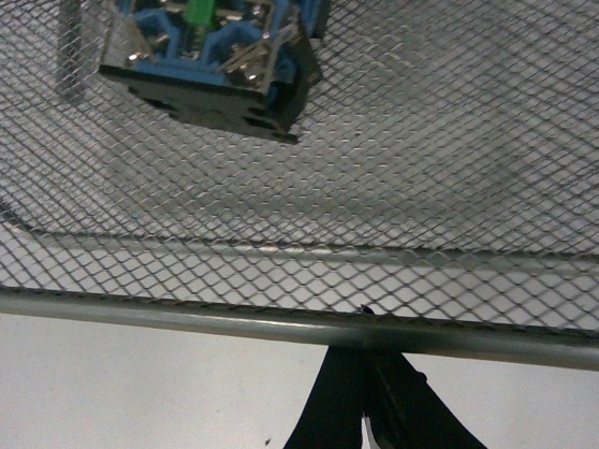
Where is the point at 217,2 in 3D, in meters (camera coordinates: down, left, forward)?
(-0.044, 0.016, 0.085)

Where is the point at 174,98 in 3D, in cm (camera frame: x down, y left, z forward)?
(-2.8, 2.8, 9.5)

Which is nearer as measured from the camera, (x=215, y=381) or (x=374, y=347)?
(x=374, y=347)

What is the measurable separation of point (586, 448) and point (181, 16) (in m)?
0.193

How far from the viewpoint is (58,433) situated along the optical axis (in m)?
0.204

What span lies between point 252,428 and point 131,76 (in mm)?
152

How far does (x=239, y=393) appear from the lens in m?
0.186

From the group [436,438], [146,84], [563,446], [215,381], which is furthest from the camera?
[215,381]

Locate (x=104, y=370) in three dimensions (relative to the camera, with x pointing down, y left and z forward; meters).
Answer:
(0.069, 0.092, 0.202)

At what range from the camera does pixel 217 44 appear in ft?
0.278

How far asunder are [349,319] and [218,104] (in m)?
0.054

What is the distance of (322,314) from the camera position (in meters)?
0.085

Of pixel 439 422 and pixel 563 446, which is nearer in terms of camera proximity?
pixel 439 422

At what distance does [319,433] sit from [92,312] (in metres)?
0.052

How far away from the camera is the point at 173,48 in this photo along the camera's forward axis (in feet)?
0.282

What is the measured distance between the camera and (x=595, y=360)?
2.85 inches

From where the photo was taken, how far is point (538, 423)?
160 millimetres

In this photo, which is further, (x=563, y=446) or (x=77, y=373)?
(x=77, y=373)

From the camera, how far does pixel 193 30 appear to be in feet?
0.280

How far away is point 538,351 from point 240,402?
141mm

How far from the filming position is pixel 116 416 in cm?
19.8

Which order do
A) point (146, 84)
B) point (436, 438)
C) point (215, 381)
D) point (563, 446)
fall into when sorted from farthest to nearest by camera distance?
point (215, 381) → point (563, 446) → point (146, 84) → point (436, 438)

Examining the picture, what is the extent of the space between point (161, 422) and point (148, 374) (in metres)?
0.022
